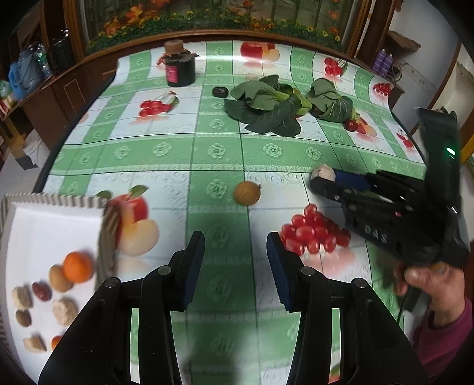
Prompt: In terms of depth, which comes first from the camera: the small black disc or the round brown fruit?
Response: The round brown fruit

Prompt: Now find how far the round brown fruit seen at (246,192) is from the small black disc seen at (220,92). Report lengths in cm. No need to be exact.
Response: About 20 centimetres

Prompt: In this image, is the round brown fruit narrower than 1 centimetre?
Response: No

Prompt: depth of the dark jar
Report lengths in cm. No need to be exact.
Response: About 25 centimetres

